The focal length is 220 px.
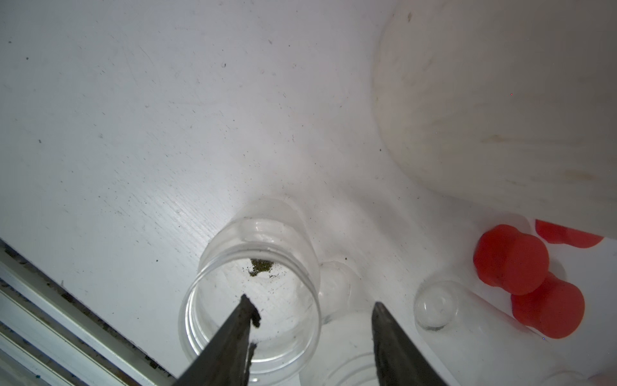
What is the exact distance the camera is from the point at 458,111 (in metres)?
0.122

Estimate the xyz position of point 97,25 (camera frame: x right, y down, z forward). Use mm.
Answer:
(-180, -130, 182)

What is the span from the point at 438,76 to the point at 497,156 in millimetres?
53

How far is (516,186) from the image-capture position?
4.63 inches

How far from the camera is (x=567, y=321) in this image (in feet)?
0.822

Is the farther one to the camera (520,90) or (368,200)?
(368,200)

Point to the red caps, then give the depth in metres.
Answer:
(511,259), 0.231 metres

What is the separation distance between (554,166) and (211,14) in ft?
0.843

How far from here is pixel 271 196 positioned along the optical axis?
217 mm

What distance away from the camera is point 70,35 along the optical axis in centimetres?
18.0

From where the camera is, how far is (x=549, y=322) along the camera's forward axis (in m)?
0.249

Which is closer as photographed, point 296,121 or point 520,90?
point 520,90

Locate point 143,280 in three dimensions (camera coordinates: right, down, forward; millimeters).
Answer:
(-162, 79, 208)

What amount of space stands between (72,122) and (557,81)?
314 millimetres

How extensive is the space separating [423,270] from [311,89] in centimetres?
22.4

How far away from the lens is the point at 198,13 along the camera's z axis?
191 mm

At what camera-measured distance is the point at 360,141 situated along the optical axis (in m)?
0.224

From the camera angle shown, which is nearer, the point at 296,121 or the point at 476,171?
the point at 476,171
